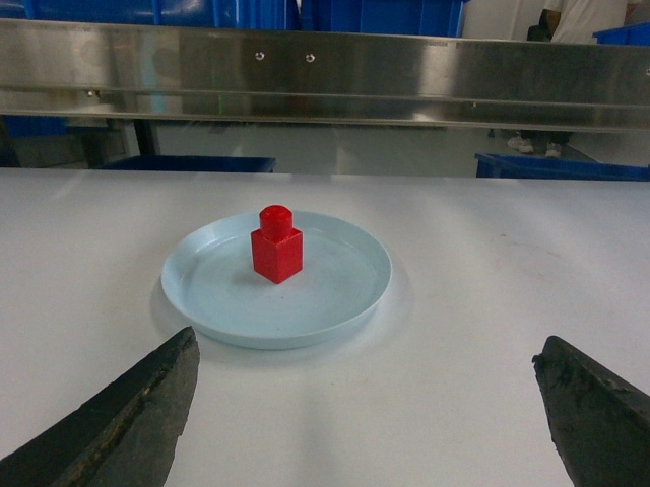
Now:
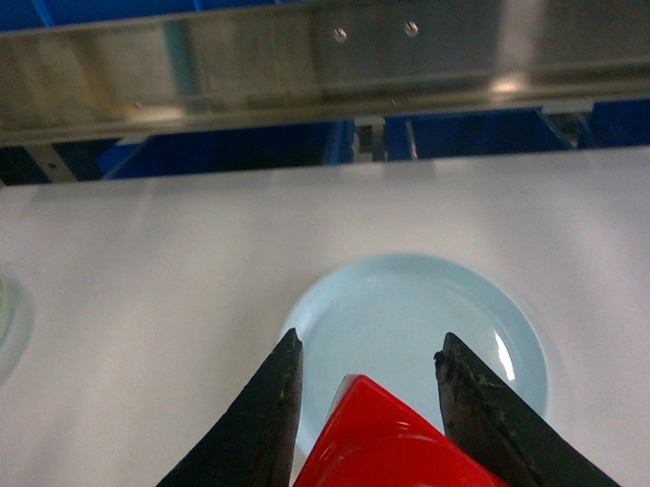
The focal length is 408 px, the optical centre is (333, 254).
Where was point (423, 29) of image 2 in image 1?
[318, 60]
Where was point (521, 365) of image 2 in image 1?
[376, 277]
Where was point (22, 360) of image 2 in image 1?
out of view
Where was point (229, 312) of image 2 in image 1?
[141, 247]
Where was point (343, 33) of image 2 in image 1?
[262, 55]
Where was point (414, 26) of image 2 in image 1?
[312, 57]
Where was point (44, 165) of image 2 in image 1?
out of view
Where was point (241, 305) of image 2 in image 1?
[153, 244]
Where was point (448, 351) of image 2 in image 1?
on the gripper
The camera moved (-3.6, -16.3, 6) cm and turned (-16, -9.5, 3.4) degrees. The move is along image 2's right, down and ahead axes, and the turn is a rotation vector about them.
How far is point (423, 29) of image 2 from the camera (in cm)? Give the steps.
Same point in image 1: (318, 60)
Lens distortion: small
Corrected for the turn = (318, 60) rotated by (16, 9.5, -3.4) degrees = (372, -109)
Disparity in y = -109 - 29 = -138 px
Pixels from centre = -109 - 254 = -363 px
Depth = (focal length * move down - pixels from centre * move ahead) / disparity = (408 * (-16.3) - (-363) * 6) / (-138) = (-6650.4 - (-2178)) / (-138) = -4472.4 / (-138) = 32.4 cm
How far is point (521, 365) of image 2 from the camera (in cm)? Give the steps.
Same point in image 1: (376, 277)
Lens distortion: small
Corrected for the turn = (376, 277) rotated by (16, 9.5, -3.4) degrees = (447, 155)
Disparity in y = 155 - 365 = -210 px
Pixels from centre = 155 - 254 = -99 px
Depth = (focal length * move down - pixels from centre * move ahead) / disparity = (408 * (-16.3) - (-99) * 6) / (-210) = (-6650.4 - (-594)) / (-210) = -6056.4 / (-210) = 28.8 cm
